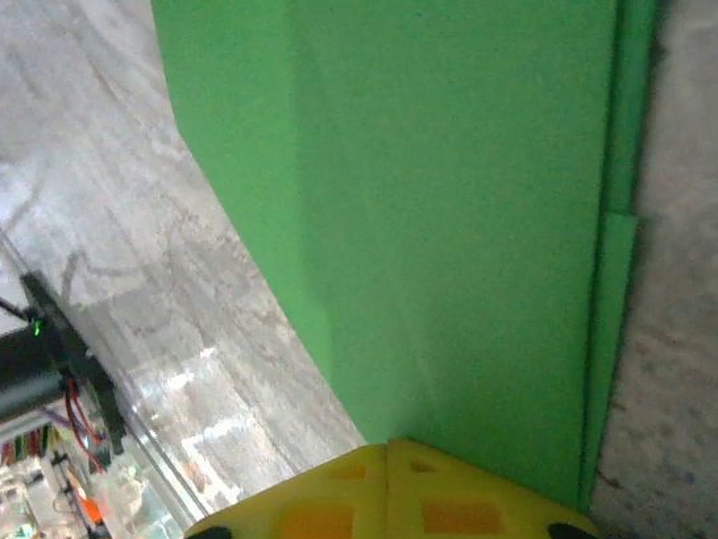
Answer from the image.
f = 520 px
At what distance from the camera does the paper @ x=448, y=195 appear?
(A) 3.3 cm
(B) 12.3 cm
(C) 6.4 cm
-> C
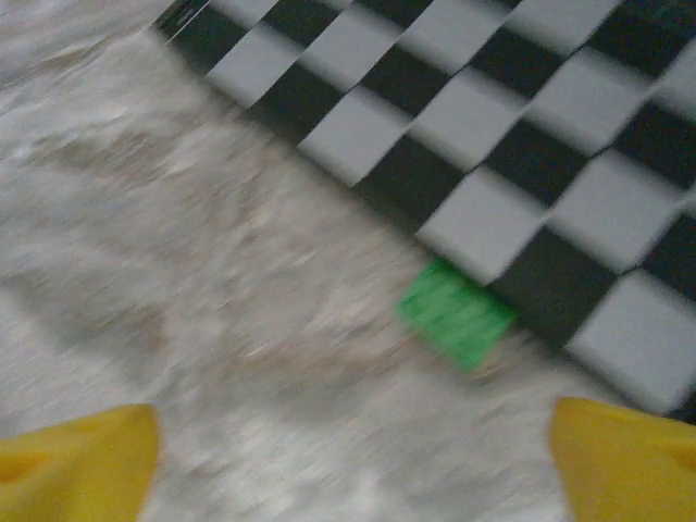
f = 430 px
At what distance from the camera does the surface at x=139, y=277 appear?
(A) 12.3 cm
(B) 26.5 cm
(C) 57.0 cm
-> B
